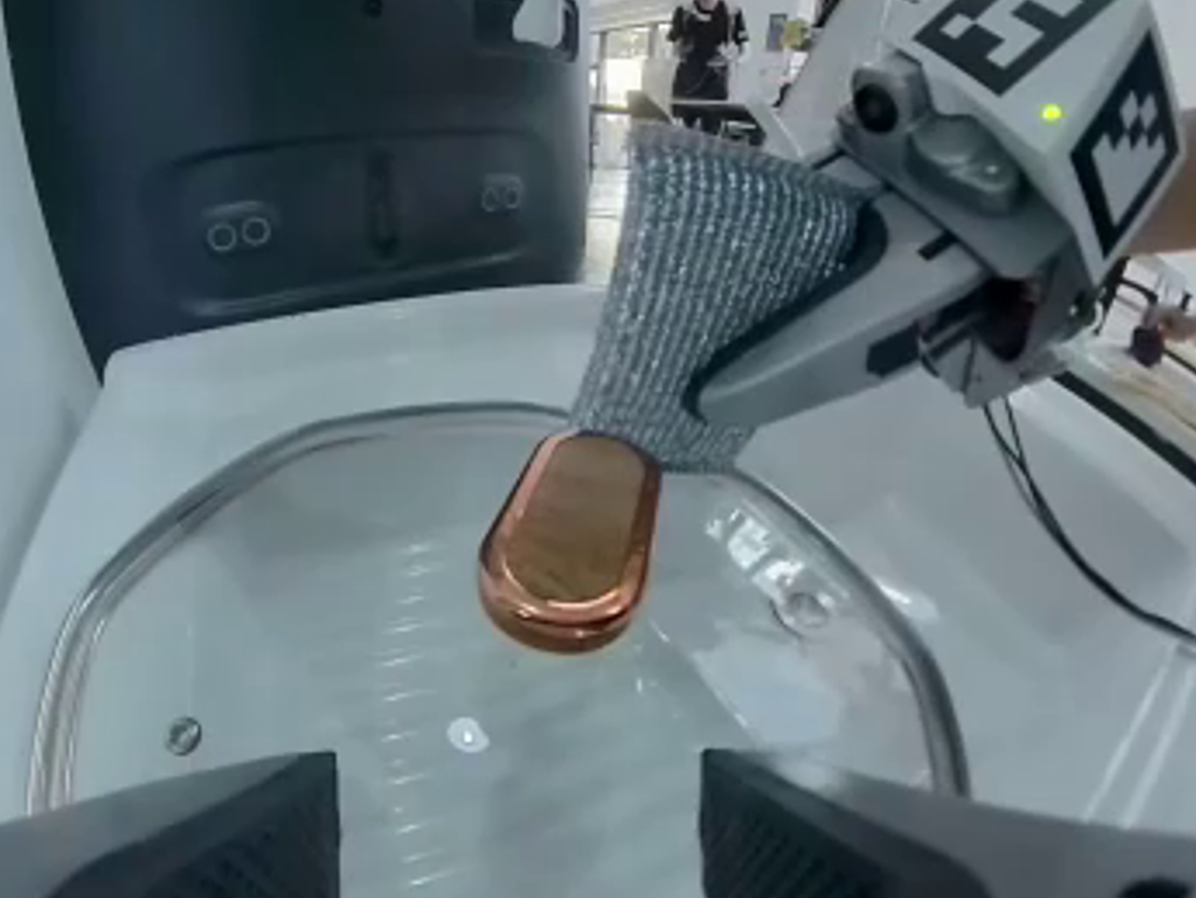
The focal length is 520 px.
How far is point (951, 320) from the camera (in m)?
0.144
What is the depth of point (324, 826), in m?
0.080
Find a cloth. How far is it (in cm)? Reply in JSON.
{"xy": [702, 282], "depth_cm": 15.5}
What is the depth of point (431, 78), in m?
0.358
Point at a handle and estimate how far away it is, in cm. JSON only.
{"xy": [566, 539], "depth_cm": 11.9}
